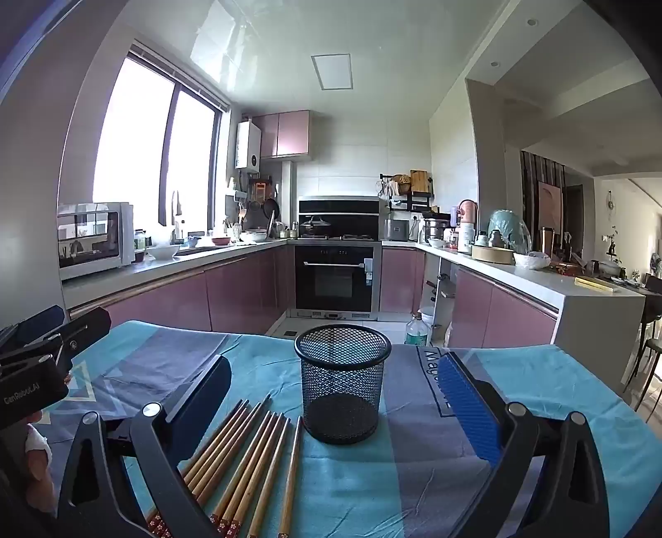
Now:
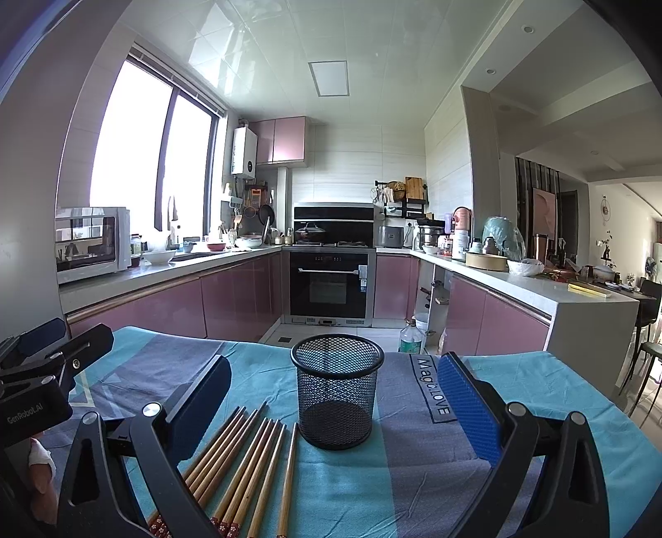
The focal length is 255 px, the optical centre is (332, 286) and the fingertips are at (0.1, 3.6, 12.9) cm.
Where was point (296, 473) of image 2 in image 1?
[299, 469]
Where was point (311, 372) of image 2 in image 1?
[316, 363]
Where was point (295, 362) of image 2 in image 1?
[299, 354]
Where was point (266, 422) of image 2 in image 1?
[269, 415]
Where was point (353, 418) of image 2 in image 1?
[359, 411]
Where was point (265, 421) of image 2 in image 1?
[268, 415]
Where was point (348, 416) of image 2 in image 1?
[354, 410]
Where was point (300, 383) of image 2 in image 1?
[305, 375]
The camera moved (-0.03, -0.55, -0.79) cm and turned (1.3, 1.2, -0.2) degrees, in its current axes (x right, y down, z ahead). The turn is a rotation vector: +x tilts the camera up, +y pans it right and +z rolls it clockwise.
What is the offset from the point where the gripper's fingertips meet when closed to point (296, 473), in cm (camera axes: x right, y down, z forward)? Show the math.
In image 1: (299, 469)
Lens distortion: too large to triangulate
Depth by eye ≈ 18.6 cm
Right of the camera ≈ -3.3 cm
Down from the camera ≈ 17.2 cm
Offset = (right, down, depth) - fingertips = (-3.3, 17.2, 18.6) - (0.1, 3.6, 12.9) = (-3.4, 13.6, 5.7) cm
Between the fingers? no
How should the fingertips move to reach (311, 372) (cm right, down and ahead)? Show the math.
In image 1: (316, 363)
Lens distortion: small
Without the rotation = (316, 363) rotated by (-1.3, -1.2, 0.2) degrees = (310, 369)
Disparity in y = 369 - 372 = -3 px, too small to triangulate
Depth by eye ≈ 20.5 cm
Right of the camera ≈ -1.8 cm
Down from the camera ≈ 7.2 cm
Offset = (right, down, depth) - fingertips = (-1.8, 7.2, 20.5) - (0.1, 3.6, 12.9) = (-1.9, 3.6, 7.6) cm
Between the fingers? no
